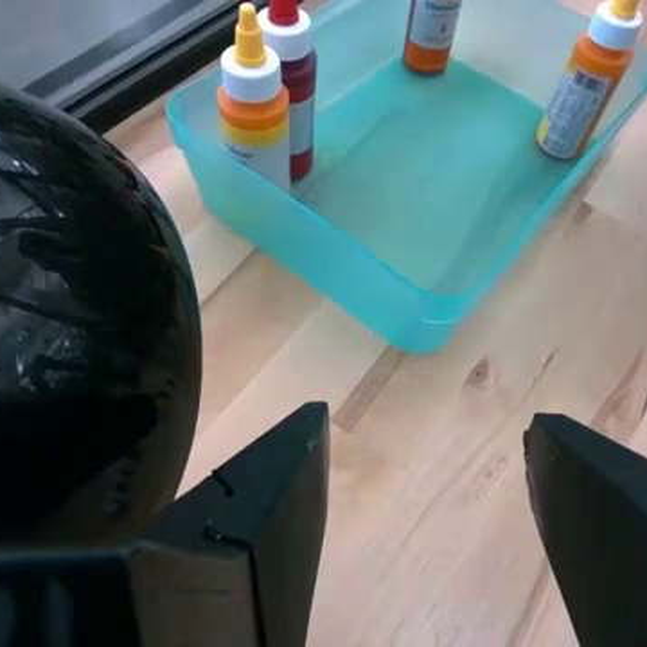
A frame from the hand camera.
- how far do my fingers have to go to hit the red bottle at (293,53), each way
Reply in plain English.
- Shift 2.1 in to the left, 3.4 in up and 8.7 in forward.
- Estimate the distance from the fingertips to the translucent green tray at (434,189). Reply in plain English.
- Something like 11.2 in.
